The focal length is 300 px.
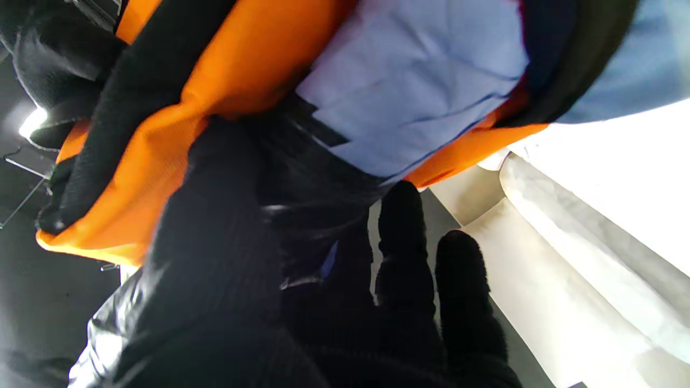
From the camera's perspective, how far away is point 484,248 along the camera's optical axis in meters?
0.576

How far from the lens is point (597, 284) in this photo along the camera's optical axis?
0.463 m

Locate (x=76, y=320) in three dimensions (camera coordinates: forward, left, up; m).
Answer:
(2.376, 2.144, -0.933)

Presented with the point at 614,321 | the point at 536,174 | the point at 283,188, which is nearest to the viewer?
the point at 283,188

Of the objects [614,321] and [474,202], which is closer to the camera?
[614,321]

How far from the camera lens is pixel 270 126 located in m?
0.088

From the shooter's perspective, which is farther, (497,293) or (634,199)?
(497,293)

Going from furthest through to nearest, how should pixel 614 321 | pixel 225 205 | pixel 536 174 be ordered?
pixel 536 174, pixel 614 321, pixel 225 205

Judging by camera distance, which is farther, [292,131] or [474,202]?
[474,202]

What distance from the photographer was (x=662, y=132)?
0.198 meters

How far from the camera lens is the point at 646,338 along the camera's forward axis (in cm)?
41.6

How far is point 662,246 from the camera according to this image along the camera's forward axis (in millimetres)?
274

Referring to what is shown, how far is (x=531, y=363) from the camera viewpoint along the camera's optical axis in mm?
477

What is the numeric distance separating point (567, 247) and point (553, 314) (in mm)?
117

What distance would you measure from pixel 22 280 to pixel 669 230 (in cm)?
344.5

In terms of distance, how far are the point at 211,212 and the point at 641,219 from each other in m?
0.380

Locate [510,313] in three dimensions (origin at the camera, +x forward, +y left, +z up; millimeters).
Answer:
(516, -302, -189)

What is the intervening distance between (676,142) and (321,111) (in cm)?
25.7

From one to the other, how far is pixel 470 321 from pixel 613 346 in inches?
20.18

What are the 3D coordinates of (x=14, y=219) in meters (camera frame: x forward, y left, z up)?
(2.416, 2.720, -0.106)

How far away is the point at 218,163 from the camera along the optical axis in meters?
0.077

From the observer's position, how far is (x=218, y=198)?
0.071 metres

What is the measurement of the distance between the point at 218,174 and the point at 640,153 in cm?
30.9
